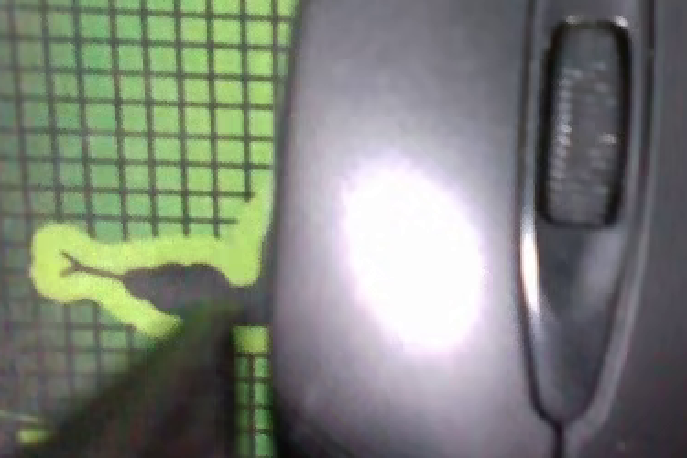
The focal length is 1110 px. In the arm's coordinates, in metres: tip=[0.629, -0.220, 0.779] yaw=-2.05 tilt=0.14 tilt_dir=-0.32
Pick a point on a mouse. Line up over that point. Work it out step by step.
Mouse: at (563, 235)
Spot straight below the gripper: (534, 369)
Offset right in the picture ≈ 0.001 m
Offset up in the picture ≈ 0.021 m
Picture right, in the arm's axes = (cos(yaw), sin(yaw)) = (cos(-2.05), sin(-2.05)) = (-0.461, -0.887)
Picture up, in the arm's axes = (-sin(yaw), cos(yaw)) = (0.887, -0.461)
Move = offset right * picture right + offset up * picture up = 0.001 * (-0.461, -0.887) + 0.021 * (0.887, -0.461) = (0.018, -0.011) m
Target = tip + move = (0.629, -0.220) + (0.018, -0.011) = (0.647, -0.231) m
Length of the move = sqrt(0.018^2 + (-0.011)^2) = 0.021 m
Lined up to begin with (within 0.02 m)? 0.021 >= 0.02, so no
